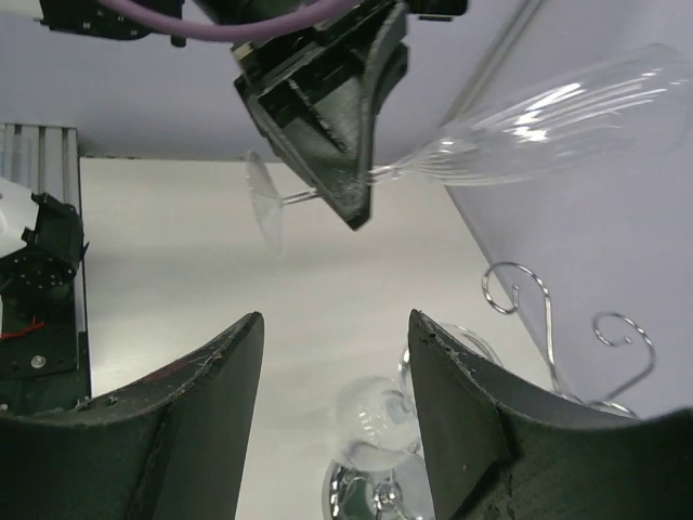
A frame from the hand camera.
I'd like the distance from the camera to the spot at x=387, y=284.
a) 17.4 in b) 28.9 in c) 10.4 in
b)
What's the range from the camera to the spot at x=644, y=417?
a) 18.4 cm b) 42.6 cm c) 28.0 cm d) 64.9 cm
d)
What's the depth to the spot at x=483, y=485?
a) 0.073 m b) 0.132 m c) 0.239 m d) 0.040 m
a)
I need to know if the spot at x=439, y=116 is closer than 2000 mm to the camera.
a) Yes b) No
a)
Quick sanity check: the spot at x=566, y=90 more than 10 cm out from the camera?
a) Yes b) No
a)
